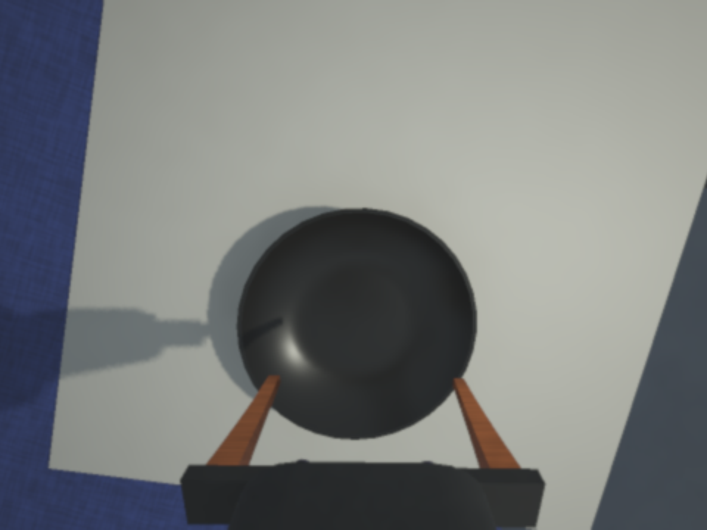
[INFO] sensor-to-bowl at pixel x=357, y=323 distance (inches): 10.2
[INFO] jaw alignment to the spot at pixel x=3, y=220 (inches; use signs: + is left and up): 9.6, 2.1
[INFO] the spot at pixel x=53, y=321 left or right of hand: left
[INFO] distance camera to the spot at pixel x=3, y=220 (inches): 9.2
